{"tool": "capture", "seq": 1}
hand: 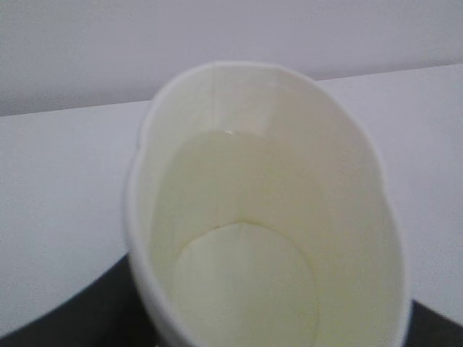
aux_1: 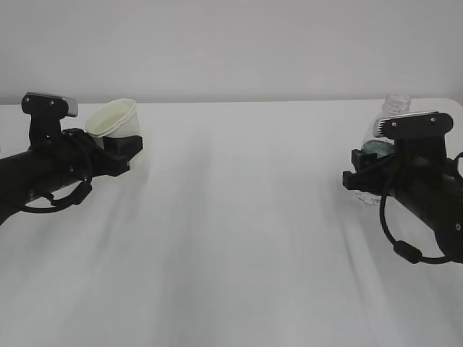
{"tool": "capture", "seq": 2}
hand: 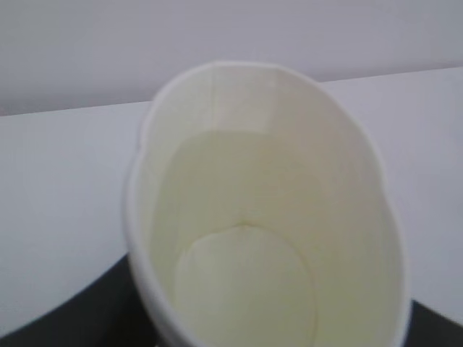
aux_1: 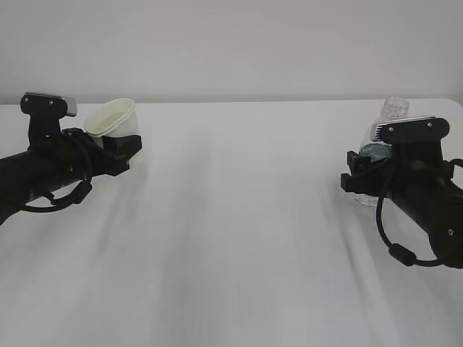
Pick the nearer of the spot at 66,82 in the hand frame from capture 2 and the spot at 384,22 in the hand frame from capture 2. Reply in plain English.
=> I'd say the spot at 66,82 in the hand frame from capture 2.
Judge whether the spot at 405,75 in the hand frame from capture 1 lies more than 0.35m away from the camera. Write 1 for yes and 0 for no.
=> 1
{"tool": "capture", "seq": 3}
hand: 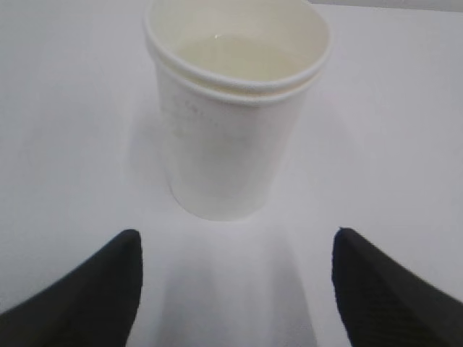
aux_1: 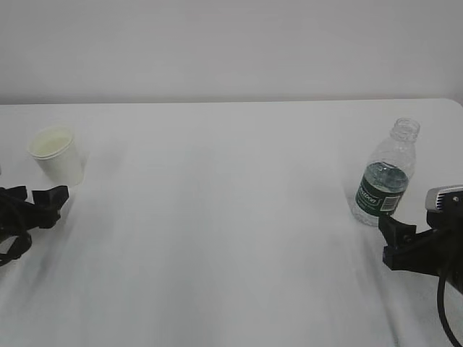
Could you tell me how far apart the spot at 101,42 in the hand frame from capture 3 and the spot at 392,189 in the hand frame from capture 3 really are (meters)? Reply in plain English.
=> Estimated: 0.224m.
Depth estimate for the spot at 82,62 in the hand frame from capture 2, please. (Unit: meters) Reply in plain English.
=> That's 0.331m.
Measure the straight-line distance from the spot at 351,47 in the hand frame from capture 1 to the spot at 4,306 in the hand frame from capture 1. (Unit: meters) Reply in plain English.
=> It comes to 0.464m.
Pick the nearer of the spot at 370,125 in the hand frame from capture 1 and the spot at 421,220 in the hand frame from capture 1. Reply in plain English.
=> The closer one is the spot at 421,220 in the hand frame from capture 1.
